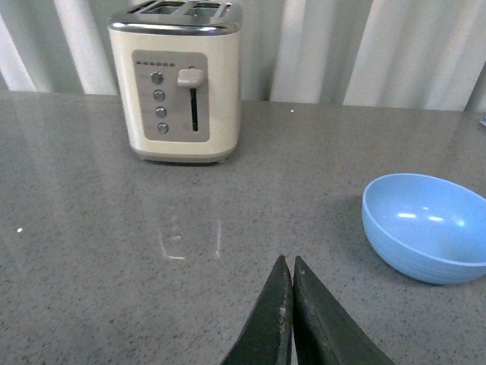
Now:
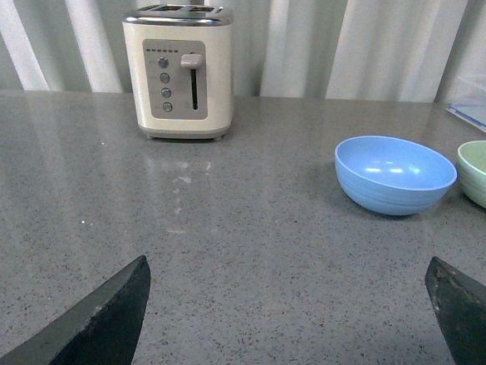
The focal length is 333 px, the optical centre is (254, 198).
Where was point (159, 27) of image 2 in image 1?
[151, 37]
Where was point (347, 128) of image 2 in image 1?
[369, 146]
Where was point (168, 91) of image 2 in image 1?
[163, 111]
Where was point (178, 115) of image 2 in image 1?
[175, 138]
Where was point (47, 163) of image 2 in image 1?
[24, 193]
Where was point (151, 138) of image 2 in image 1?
[145, 160]
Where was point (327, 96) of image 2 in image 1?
[345, 102]
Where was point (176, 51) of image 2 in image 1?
[172, 64]
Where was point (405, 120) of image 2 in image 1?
[433, 134]
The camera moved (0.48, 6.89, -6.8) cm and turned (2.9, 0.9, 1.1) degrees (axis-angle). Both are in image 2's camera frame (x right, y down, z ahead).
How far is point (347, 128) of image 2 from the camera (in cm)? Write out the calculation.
Same point in image 1: (369, 146)
Lens distortion: small
With the camera's turn undone = (369, 146) rotated by (-2.9, -0.9, -1.1) degrees = (362, 161)
Shift in y = 161 - 128 = 33 px
Pixels from centre = 161 - 198 = -37 px
Depth = (focal length * move down - pixels from centre * move ahead) / shift = (333 * 6.89 - (-37) * (-6.8)) / 33 = (2294.37 - 251.6) / 33 = 2042.77 / 33 = 61.9 cm
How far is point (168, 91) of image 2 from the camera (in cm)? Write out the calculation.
Same point in image 1: (163, 111)
Lens distortion: small
With the camera's turn undone = (163, 111) rotated by (-2.9, -0.9, -1.1) degrees = (157, 130)
Shift in y = 130 - 91 = 39 px
Pixels from centre = 130 - 198 = -68 px
Depth = (focal length * move down - pixels from centre * move ahead) / shift = (333 * 6.89 - (-68) * (-6.8)) / 39 = (2294.37 - 462.4) / 39 = 1831.97 / 39 = 47.0 cm
